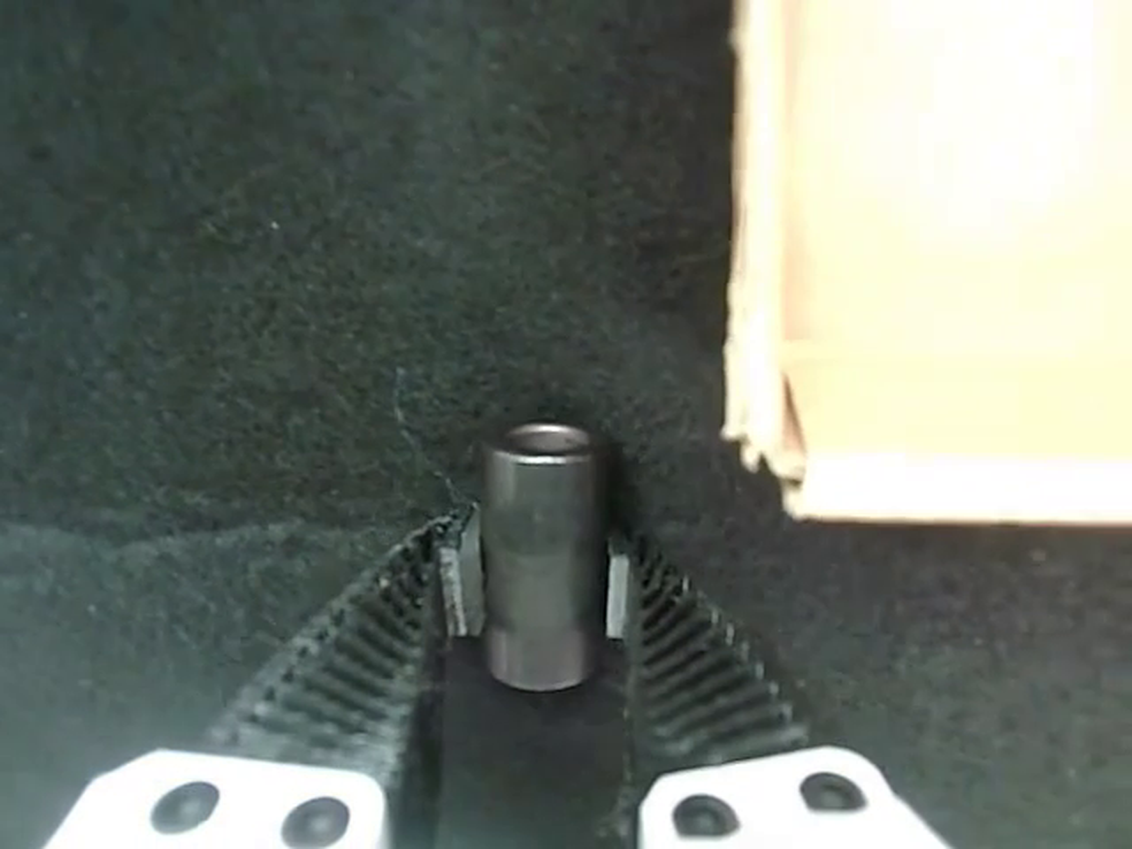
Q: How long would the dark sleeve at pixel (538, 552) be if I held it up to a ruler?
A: It's about 42 mm long.
